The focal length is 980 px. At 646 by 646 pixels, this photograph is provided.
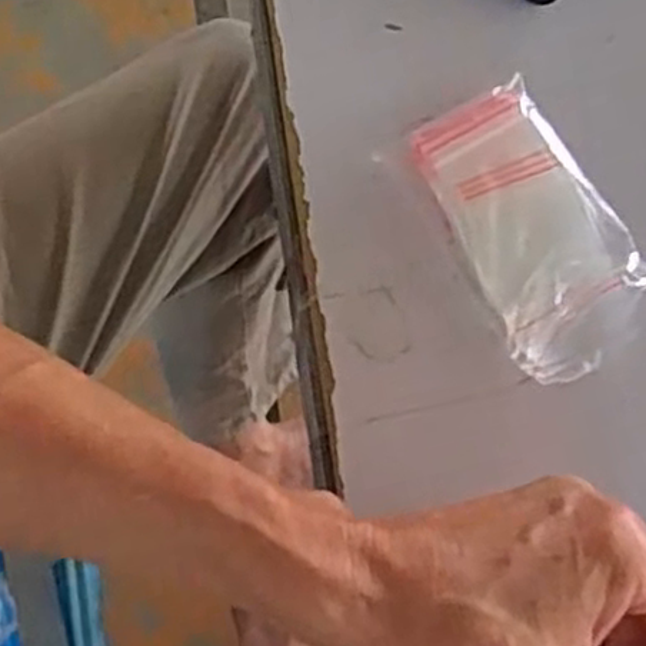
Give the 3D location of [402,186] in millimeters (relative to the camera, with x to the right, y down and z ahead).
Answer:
(33, -56, 401)

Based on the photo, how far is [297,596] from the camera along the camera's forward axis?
30.1 centimetres

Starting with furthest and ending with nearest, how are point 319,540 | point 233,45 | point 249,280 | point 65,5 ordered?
point 65,5
point 249,280
point 233,45
point 319,540

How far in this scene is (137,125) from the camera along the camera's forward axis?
0.563 meters

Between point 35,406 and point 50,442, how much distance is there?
0.013 metres

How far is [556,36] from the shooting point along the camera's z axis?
428mm

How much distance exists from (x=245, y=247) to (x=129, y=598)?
533 mm

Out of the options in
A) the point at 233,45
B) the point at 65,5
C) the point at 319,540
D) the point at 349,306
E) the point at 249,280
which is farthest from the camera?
the point at 65,5

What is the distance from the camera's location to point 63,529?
0.322m

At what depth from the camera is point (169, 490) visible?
1.008 ft

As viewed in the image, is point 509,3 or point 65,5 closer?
point 509,3

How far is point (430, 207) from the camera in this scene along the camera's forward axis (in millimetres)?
402

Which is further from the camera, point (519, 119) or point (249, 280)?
point (249, 280)

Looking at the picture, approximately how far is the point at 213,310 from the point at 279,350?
0.434ft

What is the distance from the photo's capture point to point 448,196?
401 mm

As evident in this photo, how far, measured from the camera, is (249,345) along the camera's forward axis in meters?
0.775

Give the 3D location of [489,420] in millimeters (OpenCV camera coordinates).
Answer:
(65, 37, 395)

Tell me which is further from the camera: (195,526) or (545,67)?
(545,67)

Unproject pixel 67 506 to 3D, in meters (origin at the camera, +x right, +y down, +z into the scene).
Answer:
(-0.080, 0.057, 0.316)

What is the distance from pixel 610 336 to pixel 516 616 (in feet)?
0.465

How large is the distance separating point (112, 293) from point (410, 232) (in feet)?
0.709

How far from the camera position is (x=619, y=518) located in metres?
0.318

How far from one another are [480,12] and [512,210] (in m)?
0.094
